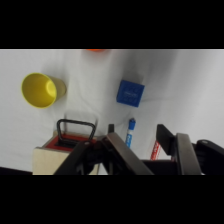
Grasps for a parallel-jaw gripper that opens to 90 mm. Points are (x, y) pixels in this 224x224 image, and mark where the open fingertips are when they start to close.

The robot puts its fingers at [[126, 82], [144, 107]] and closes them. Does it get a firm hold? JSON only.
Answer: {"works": false, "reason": "finger_hits_object"}

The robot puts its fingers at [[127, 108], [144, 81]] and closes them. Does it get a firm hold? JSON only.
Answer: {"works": true}

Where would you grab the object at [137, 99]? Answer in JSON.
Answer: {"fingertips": [[115, 89], [143, 96]]}

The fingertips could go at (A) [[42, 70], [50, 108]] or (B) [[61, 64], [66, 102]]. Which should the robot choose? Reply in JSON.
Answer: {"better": "A", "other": "slips"}

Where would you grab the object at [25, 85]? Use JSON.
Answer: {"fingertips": [[40, 70], [50, 108]]}

